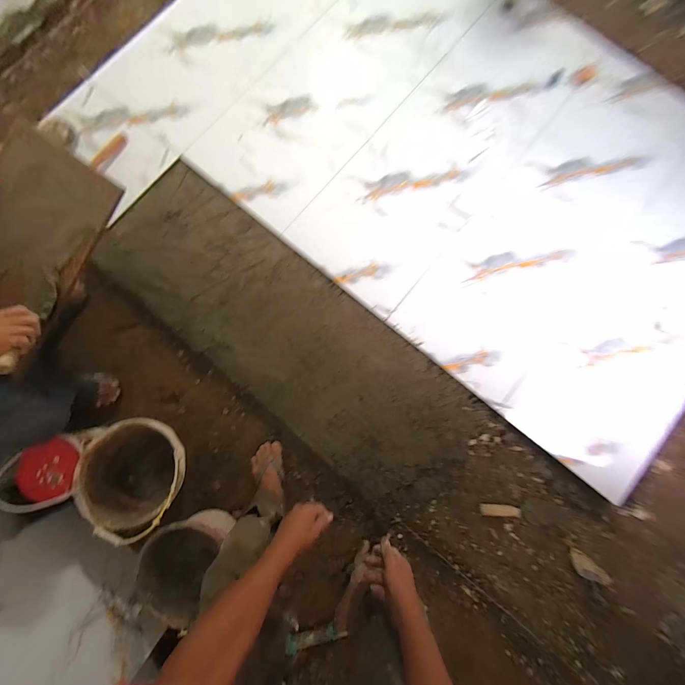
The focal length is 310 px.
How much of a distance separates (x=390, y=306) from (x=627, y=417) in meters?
0.934

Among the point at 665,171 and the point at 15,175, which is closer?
the point at 15,175

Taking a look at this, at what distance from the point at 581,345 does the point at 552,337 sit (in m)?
0.093

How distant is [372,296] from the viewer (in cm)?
114.6

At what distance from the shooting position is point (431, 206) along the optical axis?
1.162 m

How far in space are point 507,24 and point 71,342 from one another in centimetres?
201.7

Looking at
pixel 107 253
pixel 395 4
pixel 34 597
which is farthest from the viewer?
pixel 395 4

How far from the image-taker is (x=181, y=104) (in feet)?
4.034

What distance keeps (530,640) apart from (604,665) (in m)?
0.255

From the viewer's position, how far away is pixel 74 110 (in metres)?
1.205

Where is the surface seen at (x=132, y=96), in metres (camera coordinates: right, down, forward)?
(-0.849, -0.993, 1.242)

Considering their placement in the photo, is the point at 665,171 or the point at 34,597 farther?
the point at 665,171

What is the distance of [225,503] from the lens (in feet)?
3.435

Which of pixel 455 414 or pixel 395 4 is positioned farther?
pixel 395 4

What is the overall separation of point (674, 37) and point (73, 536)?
2.846 m

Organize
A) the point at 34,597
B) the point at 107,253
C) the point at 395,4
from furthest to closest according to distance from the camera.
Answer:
1. the point at 395,4
2. the point at 107,253
3. the point at 34,597

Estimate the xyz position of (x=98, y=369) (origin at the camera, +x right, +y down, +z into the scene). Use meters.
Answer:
(-0.864, 0.096, 1.086)

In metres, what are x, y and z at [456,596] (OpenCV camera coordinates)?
(0.389, 0.863, 1.044)

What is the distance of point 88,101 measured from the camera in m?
1.223

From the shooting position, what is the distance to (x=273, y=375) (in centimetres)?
106.9

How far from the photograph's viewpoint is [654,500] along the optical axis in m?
1.202

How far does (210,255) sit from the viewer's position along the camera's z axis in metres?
1.102

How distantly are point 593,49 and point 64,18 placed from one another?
7.078 feet
